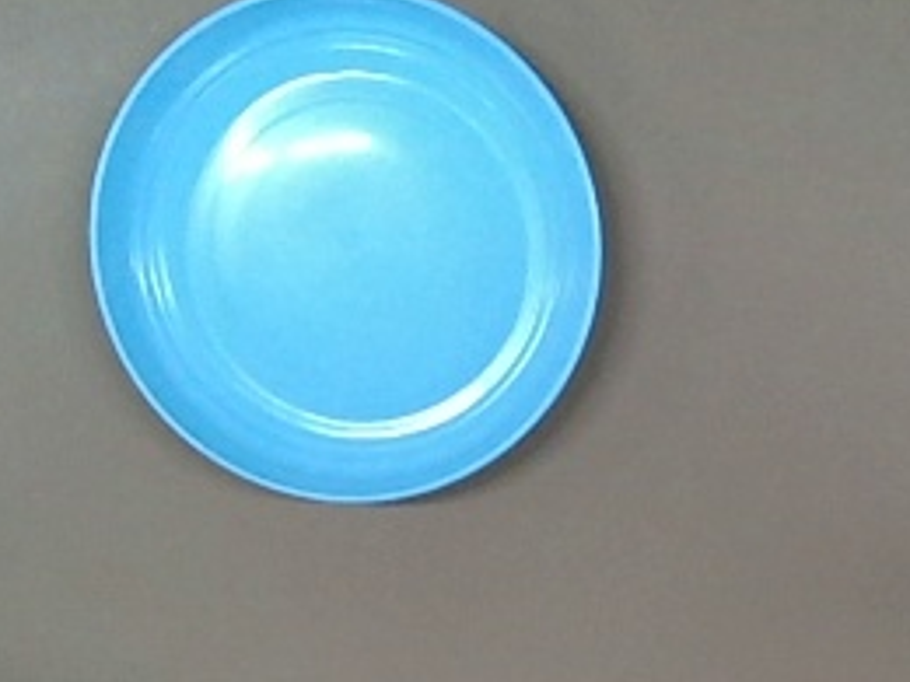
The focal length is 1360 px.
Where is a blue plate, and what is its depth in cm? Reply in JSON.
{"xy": [348, 246], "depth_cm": 54.1}
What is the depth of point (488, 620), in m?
0.579
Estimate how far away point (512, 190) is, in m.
0.534
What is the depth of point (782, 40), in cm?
52.9
